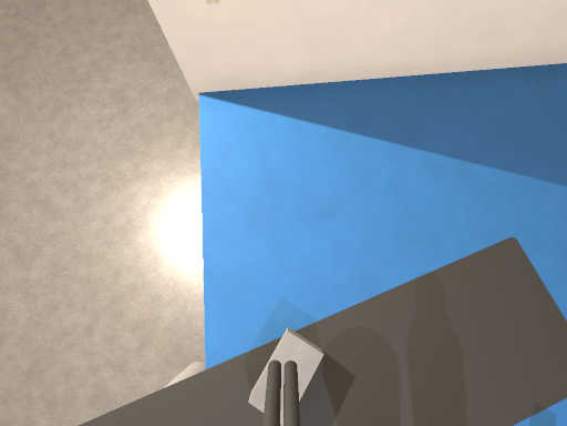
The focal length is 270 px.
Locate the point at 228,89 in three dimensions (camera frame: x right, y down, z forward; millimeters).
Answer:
(-91, -204, 454)

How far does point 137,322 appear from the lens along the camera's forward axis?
1107mm

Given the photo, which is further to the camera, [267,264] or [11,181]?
[11,181]

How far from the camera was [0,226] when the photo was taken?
3.938 feet

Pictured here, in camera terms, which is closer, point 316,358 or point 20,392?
point 316,358

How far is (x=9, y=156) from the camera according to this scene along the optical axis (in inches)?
50.42

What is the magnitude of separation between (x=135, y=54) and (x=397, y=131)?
60.17 inches

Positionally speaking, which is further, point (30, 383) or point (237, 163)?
point (30, 383)

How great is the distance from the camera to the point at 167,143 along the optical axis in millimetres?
1299

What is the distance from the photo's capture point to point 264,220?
0.403m

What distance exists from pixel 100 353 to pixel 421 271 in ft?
4.071

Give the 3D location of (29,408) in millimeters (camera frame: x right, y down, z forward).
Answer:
(-957, 736, 1033)

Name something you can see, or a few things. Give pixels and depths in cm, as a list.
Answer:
- block [282,354]: 33.1 cm

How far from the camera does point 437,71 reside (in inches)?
18.12

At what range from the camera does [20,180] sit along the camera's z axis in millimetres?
1253

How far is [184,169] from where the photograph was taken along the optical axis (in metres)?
1.268

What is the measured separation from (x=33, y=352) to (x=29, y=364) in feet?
0.145

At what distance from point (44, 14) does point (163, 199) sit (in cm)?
127.9
